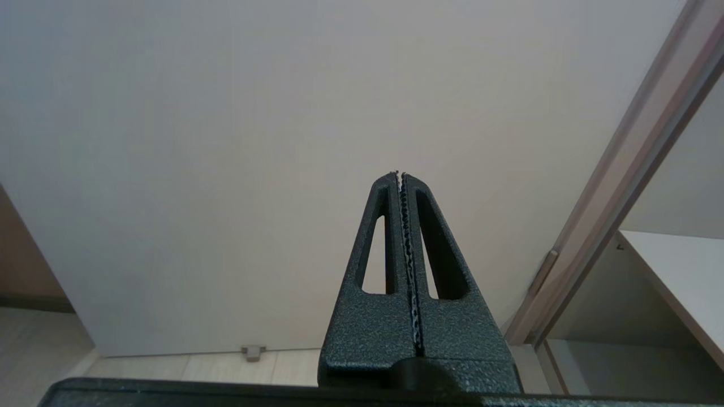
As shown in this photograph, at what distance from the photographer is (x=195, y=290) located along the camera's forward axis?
71.9 cm

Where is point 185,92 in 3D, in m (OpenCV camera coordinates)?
(-0.236, -0.151, 0.483)

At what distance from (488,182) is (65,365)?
3.046 ft

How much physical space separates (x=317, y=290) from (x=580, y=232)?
0.519 metres

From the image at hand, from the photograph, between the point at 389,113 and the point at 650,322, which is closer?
the point at 389,113

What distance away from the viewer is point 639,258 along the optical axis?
23.25 inches

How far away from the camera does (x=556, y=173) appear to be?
59.1 centimetres

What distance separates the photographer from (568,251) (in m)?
0.692

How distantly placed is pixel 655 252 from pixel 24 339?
1.268 metres

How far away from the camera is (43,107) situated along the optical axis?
19.06 inches

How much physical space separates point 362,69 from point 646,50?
0.381 metres

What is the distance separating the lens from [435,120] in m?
0.525

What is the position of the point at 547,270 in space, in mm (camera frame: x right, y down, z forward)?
(378, 132, 728)

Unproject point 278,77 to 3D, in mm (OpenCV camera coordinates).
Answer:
(-110, -170, 475)

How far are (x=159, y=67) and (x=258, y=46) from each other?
0.434 ft

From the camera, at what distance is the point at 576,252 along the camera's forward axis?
0.696 meters

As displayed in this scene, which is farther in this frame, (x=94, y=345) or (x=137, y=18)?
(x=94, y=345)

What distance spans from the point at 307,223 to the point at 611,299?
2.207 feet

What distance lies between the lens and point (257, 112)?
0.504 metres

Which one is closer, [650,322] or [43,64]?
[43,64]

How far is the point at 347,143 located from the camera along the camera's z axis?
21.27 inches

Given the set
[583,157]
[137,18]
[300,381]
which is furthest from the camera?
[300,381]

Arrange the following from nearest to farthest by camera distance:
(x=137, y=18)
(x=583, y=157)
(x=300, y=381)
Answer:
(x=137, y=18), (x=583, y=157), (x=300, y=381)
